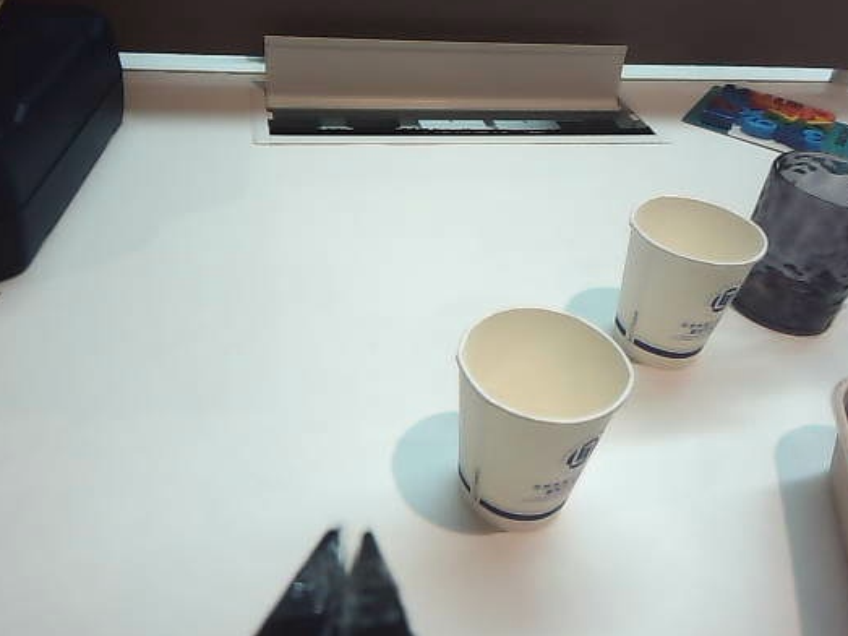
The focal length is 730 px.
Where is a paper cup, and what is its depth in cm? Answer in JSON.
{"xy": [543, 378], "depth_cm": 35.7}
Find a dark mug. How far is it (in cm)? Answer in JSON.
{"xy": [829, 211], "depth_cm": 43.7}
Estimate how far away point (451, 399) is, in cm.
41.0
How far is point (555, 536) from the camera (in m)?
0.345
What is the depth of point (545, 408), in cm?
36.5
